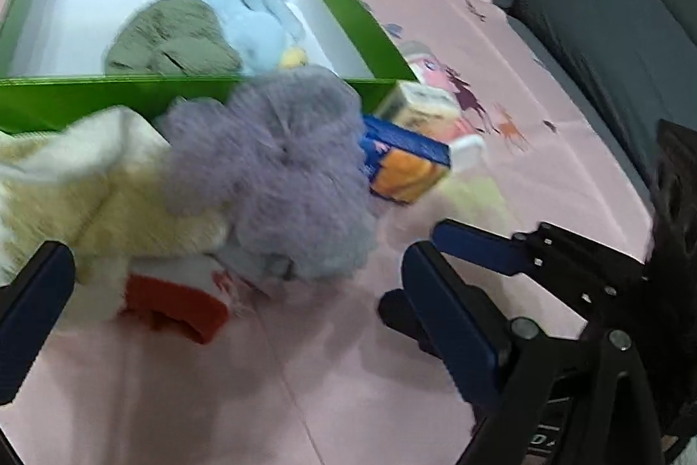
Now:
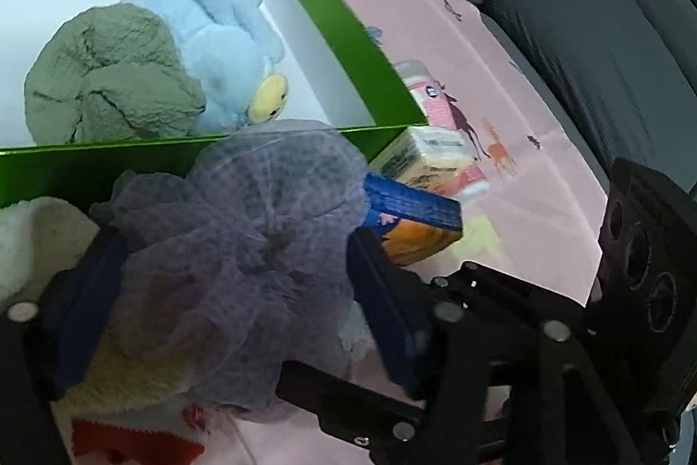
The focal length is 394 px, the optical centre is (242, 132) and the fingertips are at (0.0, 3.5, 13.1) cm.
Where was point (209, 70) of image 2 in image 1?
[245, 45]
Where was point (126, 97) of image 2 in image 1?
[185, 57]
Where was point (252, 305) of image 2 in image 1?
[268, 187]
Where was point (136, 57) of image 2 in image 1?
[191, 32]
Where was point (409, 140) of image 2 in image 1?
[399, 91]
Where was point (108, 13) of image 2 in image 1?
[171, 2]
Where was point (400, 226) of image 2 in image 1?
[392, 154]
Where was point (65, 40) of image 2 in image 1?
[138, 23]
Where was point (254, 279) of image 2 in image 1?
[270, 169]
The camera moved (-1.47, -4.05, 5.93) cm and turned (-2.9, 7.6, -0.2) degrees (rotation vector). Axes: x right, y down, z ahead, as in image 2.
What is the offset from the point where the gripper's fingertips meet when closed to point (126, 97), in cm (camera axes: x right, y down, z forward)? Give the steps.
Match in image 1: (185, 57)
Lens distortion: small
With the camera's turn undone = (185, 57) rotated by (2.9, -7.6, 0.2) degrees = (130, 33)
Parallax in y = 33 - 97 = -64 px
Pixels from centre = 33 - 132 = -99 px
Depth = (focal length × move down - pixels from centre × move ahead) / parallax = (394 × (-4.05) - (-99) × 5.93) / (-64) = (-1595.7 - (-587.07)) / (-64) = -1008.63 / (-64) = 15.8 cm
Right of the camera = (x - centre x) × depth / focal length = (126 - 242) × 15.8 / 394 = -4.7 cm
Down from the camera = (y - centre y) × depth / focal length = (97 - 132) × 15.8 / 394 = -1.4 cm
From the fingertips = (right, down, depth) - fingertips = (-4.7, -1.4, 15.8) - (0.0, 3.5, 13.1) = (-4.7, -4.9, 2.7) cm
Is that point where the fingertips would close? no
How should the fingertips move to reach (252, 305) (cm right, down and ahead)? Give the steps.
Match in image 1: (268, 187)
Lens distortion: too large to triangulate
Depth ≈ 11.1 cm
Right of the camera ≈ 0.3 cm
Down from the camera ≈ 5.2 cm
From the fingertips = (right, down, depth) - fingertips = (0.3, 5.2, 11.1) - (0.0, 3.5, 13.1) = (0.3, 1.7, -2.0) cm
Is that point where the fingertips would close? maybe
